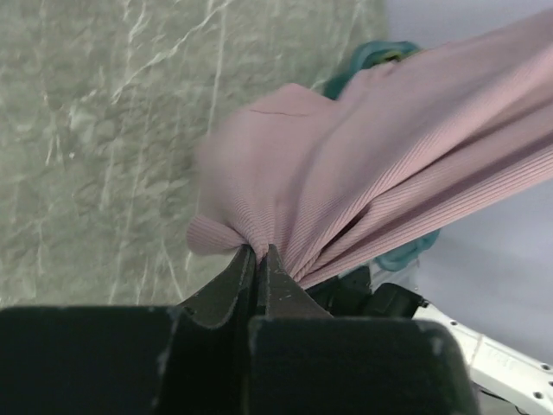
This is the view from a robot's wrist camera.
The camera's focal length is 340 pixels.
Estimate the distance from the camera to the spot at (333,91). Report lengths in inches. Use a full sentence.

In this image, the depth of the spot at (333,91) is roughly 21.7 inches.

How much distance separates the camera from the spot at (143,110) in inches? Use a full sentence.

The range from the camera to the spot at (143,110) is 14.4 inches.

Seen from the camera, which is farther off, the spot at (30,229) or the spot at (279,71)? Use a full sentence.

As for the spot at (30,229) and the spot at (279,71), the farther away is the spot at (279,71).

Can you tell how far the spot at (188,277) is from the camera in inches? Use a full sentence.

The spot at (188,277) is at a depth of 16.2 inches.

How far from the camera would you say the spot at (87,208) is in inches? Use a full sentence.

The spot at (87,208) lies at roughly 13.2 inches from the camera.

